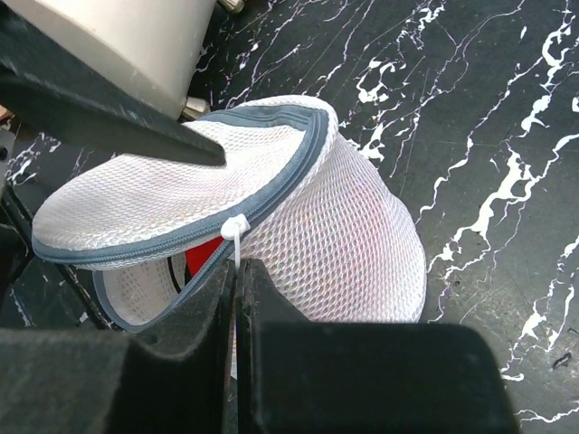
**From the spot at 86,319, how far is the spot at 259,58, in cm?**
31.4 centimetres

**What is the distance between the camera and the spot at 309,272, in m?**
0.164 metres

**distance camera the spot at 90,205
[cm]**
16.7 centimetres

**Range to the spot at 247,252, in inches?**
5.6 inches

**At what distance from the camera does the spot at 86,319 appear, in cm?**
38.2 centimetres

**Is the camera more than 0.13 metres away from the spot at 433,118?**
yes

